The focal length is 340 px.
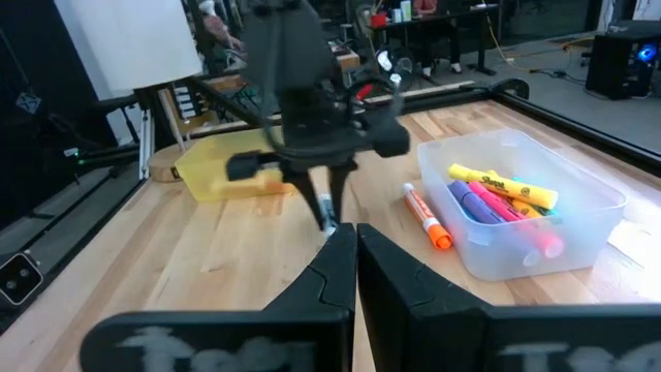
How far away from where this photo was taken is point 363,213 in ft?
1.383

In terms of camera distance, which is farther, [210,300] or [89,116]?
[89,116]

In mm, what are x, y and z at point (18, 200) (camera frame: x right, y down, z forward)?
(-2442, 109, 2610)

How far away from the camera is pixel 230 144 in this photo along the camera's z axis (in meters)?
0.590

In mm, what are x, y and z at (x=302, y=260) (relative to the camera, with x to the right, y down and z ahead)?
(-30, 78, 358)

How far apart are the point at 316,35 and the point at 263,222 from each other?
265mm

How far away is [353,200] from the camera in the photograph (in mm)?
452

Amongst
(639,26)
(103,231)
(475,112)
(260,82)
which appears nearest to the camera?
(260,82)

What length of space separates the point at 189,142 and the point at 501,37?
542.7cm

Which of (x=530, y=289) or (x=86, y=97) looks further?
(x=86, y=97)

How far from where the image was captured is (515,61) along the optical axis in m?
4.391

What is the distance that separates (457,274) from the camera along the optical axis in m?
0.304

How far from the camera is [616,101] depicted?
9.285ft

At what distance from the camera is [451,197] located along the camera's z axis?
0.306 metres

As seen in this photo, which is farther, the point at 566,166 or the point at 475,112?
the point at 475,112

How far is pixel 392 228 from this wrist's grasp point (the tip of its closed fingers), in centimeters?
28.1

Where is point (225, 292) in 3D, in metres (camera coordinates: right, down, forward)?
(-0.103, 0.105, 0.332)

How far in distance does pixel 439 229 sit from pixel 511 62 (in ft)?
16.206

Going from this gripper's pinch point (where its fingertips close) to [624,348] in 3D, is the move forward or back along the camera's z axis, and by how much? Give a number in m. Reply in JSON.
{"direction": "back", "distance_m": 0.073}

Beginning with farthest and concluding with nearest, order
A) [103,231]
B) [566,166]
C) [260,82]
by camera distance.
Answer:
[103,231] → [566,166] → [260,82]

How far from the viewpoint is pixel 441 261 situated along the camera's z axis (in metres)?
0.322

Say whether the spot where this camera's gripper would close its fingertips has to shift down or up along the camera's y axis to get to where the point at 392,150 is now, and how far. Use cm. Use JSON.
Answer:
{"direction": "up", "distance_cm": 5.5}

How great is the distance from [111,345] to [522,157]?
0.449m

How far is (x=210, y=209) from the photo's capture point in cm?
49.8

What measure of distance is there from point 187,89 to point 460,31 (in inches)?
175.24

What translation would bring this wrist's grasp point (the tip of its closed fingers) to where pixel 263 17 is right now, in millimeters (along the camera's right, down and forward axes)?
(-57, -138, 126)

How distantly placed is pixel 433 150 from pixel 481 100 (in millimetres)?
422
